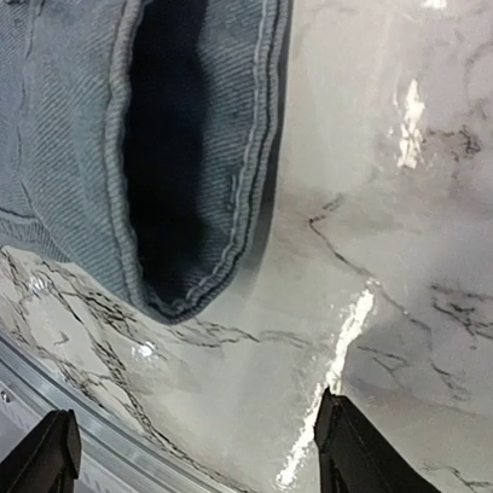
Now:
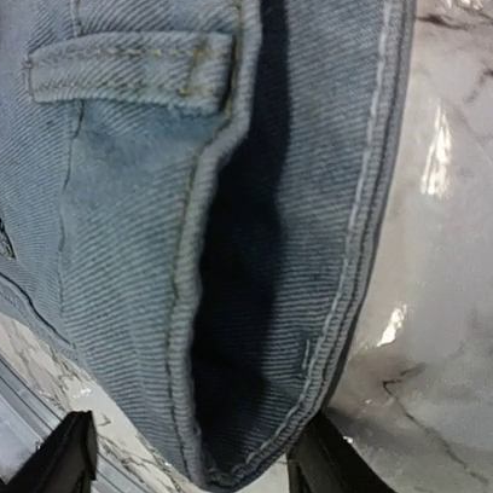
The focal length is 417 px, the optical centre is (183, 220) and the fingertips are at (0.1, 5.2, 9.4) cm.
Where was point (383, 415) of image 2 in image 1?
[314, 256]
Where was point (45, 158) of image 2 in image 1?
[11, 53]
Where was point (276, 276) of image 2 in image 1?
[202, 120]
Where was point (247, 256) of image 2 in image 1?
[176, 103]
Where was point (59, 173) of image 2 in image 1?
[24, 60]
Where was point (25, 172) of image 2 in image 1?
out of view
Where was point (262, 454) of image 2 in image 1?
[202, 289]
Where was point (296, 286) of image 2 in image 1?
[218, 125]
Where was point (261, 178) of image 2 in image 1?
[186, 35]
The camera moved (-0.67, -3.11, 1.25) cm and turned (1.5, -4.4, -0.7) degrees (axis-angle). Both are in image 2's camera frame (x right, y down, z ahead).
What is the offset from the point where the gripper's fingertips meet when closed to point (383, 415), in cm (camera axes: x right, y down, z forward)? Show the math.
Match in image 1: (314, 256)
Lens distortion: too large to triangulate
Estimated depth ≈ 7.8 cm
Right of the camera ≈ 4.4 cm
Down from the camera ≈ 4.3 cm
Offset = (right, down, depth) − fingertips = (4.4, 4.3, 7.8) − (0.1, 5.2, 9.4) = (4.3, -0.9, -1.6) cm
Would the fingertips close on that exact spot? maybe
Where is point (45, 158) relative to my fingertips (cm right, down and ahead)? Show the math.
Match in image 1: (11, 53)
Lens distortion: too large to triangulate
Estimated depth ≈ 10.0 cm
Right of the camera ≈ -3.5 cm
Down from the camera ≈ -1.6 cm
Offset = (right, down, depth) − fingertips = (-3.5, -1.6, 10.0) − (0.1, 5.2, 9.4) = (-3.6, -6.8, 0.6) cm
Would the fingertips close on that exact spot? no
